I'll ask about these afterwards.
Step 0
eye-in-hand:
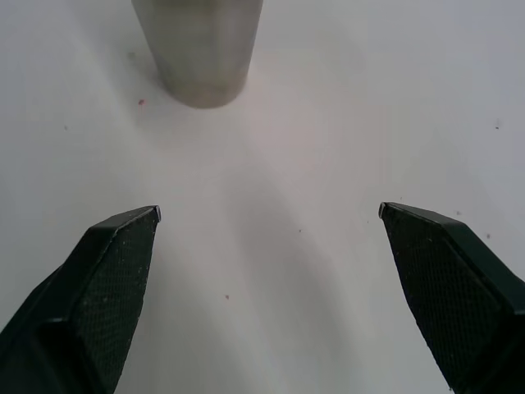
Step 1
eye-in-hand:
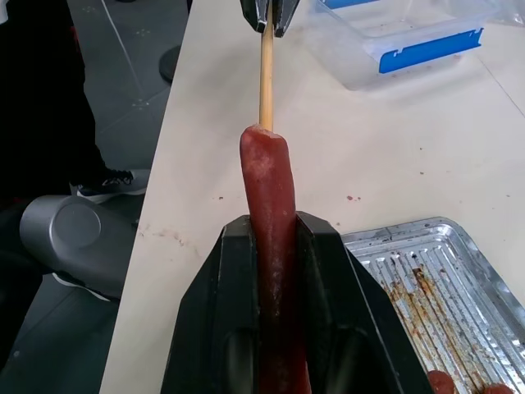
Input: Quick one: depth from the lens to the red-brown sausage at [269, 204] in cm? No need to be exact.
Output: Approx. 9 centimeters.
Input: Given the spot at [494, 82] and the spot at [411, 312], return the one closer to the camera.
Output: The spot at [411, 312].
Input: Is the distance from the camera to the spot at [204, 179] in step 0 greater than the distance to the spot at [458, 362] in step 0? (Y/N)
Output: Y.
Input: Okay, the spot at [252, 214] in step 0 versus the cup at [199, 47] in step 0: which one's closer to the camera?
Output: The cup at [199, 47] in step 0.
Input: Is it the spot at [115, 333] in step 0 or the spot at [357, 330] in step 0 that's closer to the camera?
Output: The spot at [115, 333] in step 0.
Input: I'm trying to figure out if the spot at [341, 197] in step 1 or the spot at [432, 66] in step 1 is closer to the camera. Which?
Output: The spot at [341, 197] in step 1.
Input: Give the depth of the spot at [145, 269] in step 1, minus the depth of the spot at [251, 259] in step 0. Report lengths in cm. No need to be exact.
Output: 8 centimeters.
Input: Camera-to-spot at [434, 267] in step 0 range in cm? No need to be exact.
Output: Approx. 7 centimeters.
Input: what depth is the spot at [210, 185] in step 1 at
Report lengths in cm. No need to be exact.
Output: Approx. 28 centimeters.
